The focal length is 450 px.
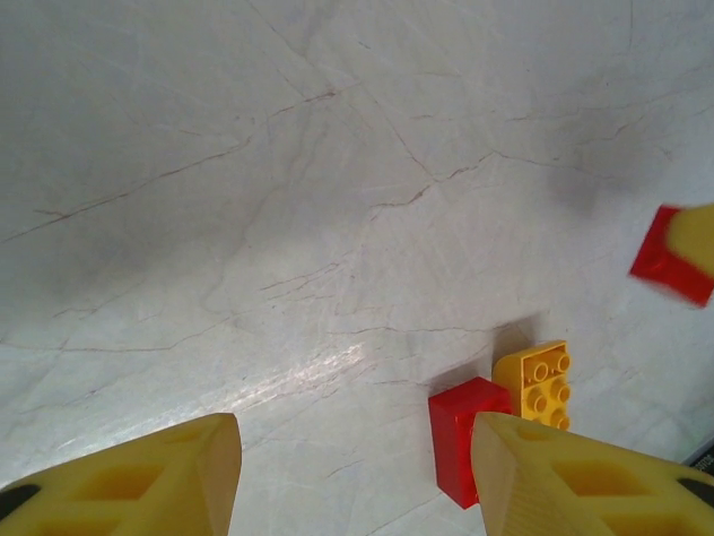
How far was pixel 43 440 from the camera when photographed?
0.132 meters

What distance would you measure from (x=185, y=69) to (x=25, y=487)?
4.76 inches

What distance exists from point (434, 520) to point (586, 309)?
0.459ft

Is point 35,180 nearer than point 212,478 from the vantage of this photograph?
No

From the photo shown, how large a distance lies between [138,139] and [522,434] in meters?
0.131

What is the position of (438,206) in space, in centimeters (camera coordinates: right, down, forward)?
(3.5, -2.6, 19.1)

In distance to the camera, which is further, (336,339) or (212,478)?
(336,339)

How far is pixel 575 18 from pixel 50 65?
22.4 centimetres

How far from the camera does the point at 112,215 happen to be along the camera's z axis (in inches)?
5.25

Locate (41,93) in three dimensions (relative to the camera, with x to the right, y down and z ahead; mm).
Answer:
(-88, -49, 121)

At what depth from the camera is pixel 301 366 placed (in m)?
0.170

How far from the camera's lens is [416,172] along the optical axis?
7.22 inches

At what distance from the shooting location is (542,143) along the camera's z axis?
0.216 metres

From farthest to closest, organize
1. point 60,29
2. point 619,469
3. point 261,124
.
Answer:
point 261,124 → point 60,29 → point 619,469

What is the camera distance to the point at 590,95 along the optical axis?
228 mm

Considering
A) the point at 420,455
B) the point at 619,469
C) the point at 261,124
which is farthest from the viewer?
the point at 420,455

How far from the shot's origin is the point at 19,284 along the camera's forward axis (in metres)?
0.124

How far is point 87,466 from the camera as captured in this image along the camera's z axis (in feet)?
0.222

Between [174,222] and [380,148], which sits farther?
[380,148]

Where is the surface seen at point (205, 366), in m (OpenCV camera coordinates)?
(-0.053, 0.034, 0.153)

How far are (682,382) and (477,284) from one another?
0.216 m

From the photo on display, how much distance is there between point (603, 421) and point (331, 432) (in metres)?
0.188

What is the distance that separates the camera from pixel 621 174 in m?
0.249
